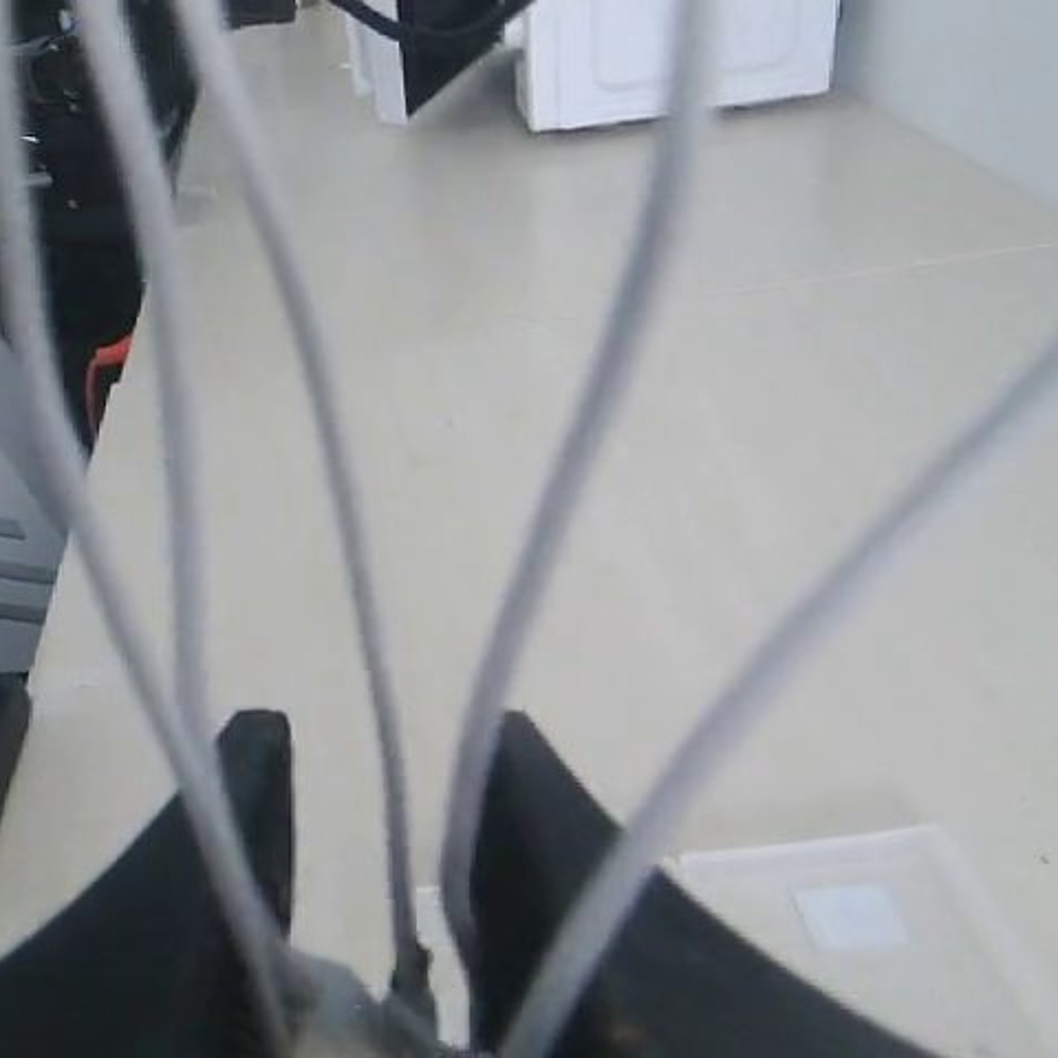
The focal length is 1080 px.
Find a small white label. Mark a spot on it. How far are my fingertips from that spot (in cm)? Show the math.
Where the fingertips would meet: pixel (372, 775), depth ≈ 12.0 cm
Small white label: pixel (845, 915), depth ≈ 37.6 cm
Ahead = object depth − fingertip depth = 37.6 − 12.0 = 25.6 cm
Right of the fingertips ≈ 16.1 cm
Down from the fingertips ≈ 11.5 cm
Straight-line distance = √(ahead² + right² + down²) = √(25.6² + 16.1² + 11.5²) = 32.4 cm
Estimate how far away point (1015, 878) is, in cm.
37.9
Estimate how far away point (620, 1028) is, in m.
0.063
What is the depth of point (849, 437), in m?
0.610
